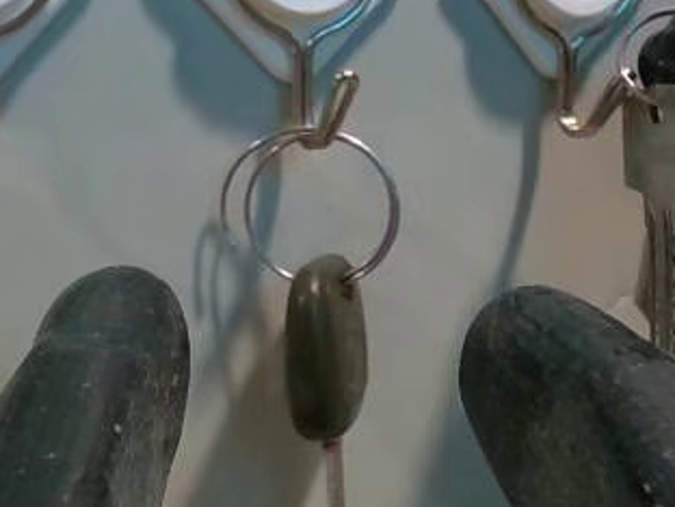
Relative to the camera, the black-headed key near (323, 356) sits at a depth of 0.156 metres.
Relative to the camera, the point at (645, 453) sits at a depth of 0.069 metres.
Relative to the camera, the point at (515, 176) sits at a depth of 0.197 metres.
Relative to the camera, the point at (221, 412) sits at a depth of 0.176 metres.
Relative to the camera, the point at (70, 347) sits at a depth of 0.075 metres.
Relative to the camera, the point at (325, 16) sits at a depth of 0.164 metres.
